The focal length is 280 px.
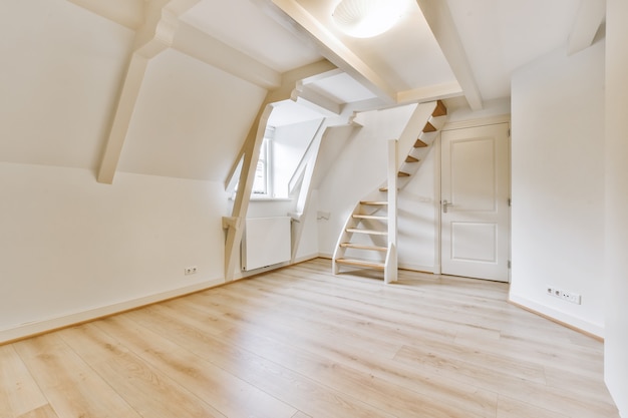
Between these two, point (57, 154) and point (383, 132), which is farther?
point (383, 132)

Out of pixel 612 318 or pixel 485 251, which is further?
pixel 485 251

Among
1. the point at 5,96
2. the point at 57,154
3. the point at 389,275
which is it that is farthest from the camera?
the point at 389,275

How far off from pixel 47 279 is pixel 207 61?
2.12 meters

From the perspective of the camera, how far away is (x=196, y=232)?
319 cm

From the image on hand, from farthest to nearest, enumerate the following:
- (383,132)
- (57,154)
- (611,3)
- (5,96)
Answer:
(383,132) > (57,154) > (5,96) > (611,3)

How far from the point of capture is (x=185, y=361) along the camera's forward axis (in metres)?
1.80

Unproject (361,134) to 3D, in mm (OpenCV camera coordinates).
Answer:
(761, -1186, 4535)

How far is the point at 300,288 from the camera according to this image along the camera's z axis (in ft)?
10.9

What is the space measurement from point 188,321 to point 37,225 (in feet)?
4.44

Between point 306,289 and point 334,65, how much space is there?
2.34 meters

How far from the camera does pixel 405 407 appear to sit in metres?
1.38

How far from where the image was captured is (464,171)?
3699mm

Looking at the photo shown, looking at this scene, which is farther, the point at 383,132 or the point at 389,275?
the point at 383,132

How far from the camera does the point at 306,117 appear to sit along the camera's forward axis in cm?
412

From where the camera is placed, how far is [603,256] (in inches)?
81.7

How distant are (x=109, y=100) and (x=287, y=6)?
59.4 inches

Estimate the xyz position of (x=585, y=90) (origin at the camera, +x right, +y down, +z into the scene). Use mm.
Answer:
(2057, -897, 2152)

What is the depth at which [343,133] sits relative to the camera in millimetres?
4559

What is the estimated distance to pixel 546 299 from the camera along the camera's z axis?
8.06 ft

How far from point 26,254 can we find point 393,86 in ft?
12.0

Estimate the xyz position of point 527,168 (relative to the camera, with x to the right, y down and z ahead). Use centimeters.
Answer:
(194, -37, 259)

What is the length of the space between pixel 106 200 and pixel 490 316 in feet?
11.5
